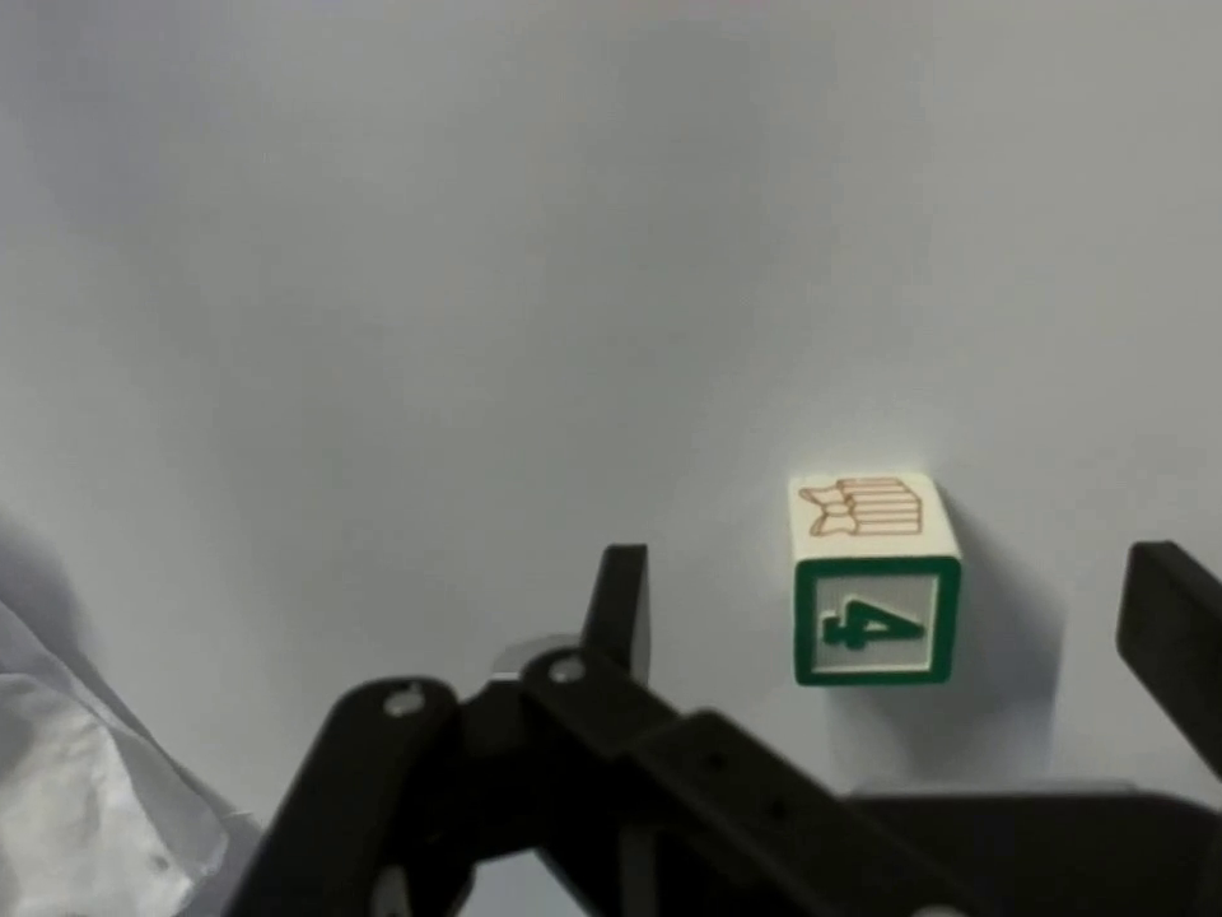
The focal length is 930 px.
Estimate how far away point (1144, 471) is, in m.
0.19
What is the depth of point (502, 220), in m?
0.17
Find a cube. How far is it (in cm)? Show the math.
Pixel: (876, 545)
Endpoints: (873, 475), (878, 683)
Apparent size = √((878 - 873)² + (683 - 475)²) = 208 px
Physical size ≈ 4.0 cm
Distance = focal length × physical size / apparent size = 930 × 4.0 / 208 = 17.9 cm
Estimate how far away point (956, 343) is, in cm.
17.5
